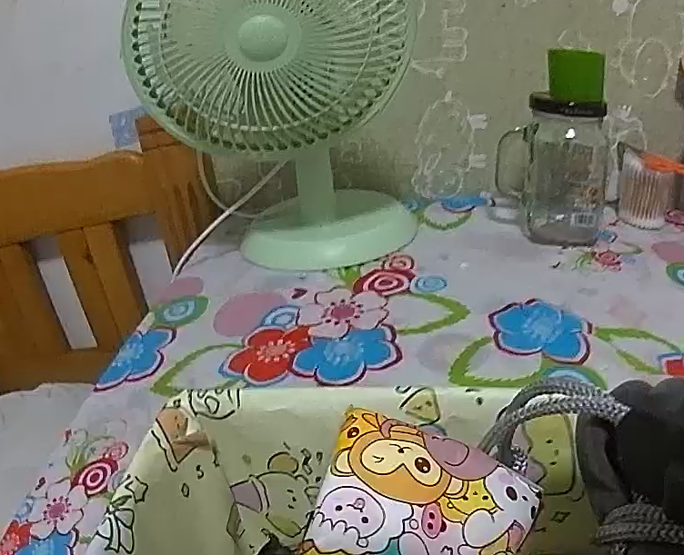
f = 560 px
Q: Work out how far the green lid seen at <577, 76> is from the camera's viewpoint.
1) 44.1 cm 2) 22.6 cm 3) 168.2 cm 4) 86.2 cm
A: 1
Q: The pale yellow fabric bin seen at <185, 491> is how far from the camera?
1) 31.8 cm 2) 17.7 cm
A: 2
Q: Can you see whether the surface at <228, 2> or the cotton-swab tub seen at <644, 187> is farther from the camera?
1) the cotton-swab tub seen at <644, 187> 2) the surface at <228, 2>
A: 1
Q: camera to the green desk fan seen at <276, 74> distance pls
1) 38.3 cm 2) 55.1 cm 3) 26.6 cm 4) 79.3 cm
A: 1
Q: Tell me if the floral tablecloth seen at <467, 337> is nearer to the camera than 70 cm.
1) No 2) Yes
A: 2
